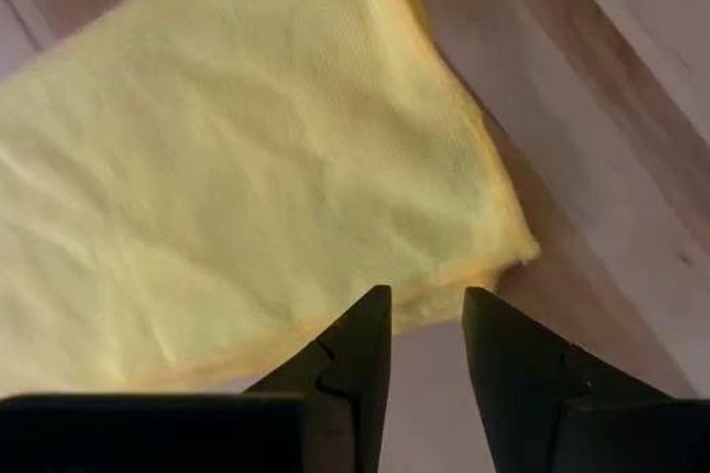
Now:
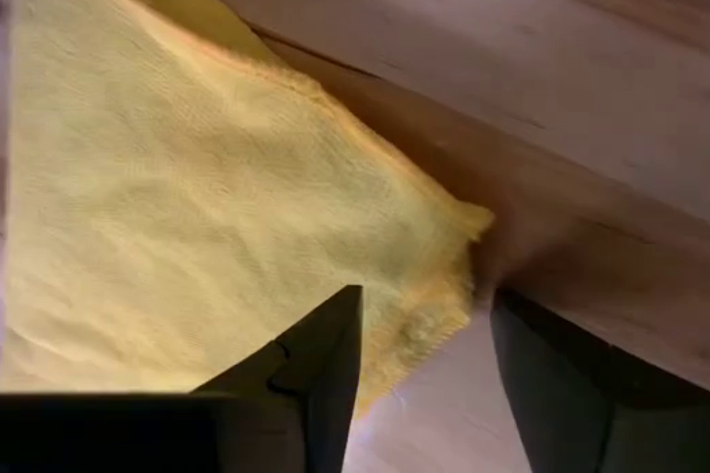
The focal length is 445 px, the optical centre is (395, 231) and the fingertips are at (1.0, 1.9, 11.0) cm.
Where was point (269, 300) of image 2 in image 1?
[314, 229]
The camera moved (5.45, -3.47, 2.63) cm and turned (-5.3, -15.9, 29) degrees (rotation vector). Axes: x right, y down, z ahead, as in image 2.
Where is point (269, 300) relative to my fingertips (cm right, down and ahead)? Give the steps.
Match in image 1: (314, 229)
Lens distortion: small
Corrected for the turn = (314, 229) rotated by (5.3, 15.9, -29) degrees = (432, 198)
Shift in x = 432 - 269 = 163 px
Pixels from centre = 432 - 395 = 37 px
Depth = (focal length * move right - pixels from centre * move ahead) / shift = (445 * 5.45 - 37 * 2.63) / 163 = (2425.25 - 97.31) / 163 = 2327.94 / 163 = 14.3 cm
Right of the camera = (x - centre x) * depth / focal length = (269 - 395) * 14.3 / 445 = -4.0 cm
Down from the camera = (y - centre y) * depth / focal length = (300 - 231) * 14.3 / 445 = 2.2 cm
From the fingertips = (right, down, depth) - fingertips = (-4.0, 2.2, 14.3) - (1.0, 1.9, 11.0) = (-5.0, 0.3, 3.3) cm
Between the fingers? no
